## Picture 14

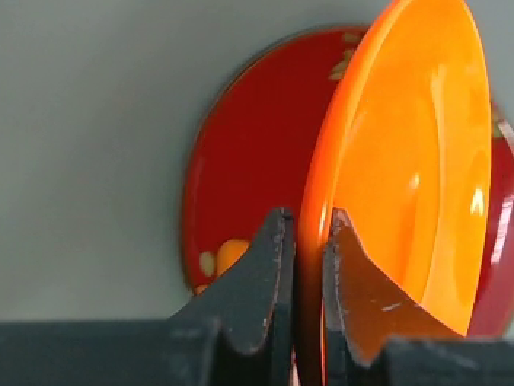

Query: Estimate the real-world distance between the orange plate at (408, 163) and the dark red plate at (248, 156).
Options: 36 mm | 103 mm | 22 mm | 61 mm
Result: 61 mm
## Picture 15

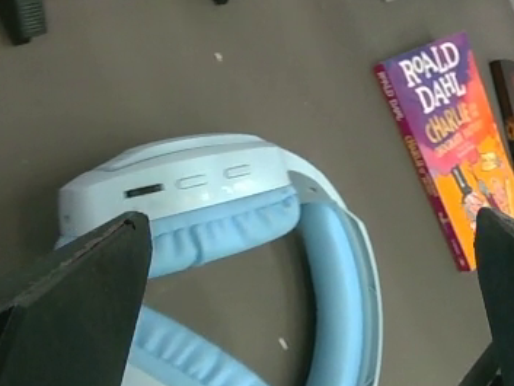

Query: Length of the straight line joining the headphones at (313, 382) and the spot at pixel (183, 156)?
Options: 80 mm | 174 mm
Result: 174 mm
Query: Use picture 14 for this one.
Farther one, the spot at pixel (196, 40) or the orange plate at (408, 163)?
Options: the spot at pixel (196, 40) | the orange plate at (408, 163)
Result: the spot at pixel (196, 40)
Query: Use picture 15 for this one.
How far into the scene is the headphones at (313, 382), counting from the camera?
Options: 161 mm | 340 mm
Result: 340 mm
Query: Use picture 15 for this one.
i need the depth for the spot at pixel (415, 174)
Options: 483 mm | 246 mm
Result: 483 mm
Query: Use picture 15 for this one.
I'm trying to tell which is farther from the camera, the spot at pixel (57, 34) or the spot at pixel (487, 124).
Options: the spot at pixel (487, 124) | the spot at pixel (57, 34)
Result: the spot at pixel (487, 124)
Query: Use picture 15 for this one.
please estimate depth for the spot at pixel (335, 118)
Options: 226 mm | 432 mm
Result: 432 mm
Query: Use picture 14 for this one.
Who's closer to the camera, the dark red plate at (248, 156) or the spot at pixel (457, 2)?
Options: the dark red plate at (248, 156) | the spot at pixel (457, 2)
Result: the spot at pixel (457, 2)
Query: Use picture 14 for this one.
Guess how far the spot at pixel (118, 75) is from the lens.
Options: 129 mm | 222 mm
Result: 222 mm
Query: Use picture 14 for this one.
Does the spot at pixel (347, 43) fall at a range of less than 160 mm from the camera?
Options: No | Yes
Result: No
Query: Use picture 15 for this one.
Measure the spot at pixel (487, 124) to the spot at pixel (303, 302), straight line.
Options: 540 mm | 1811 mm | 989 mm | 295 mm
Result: 295 mm
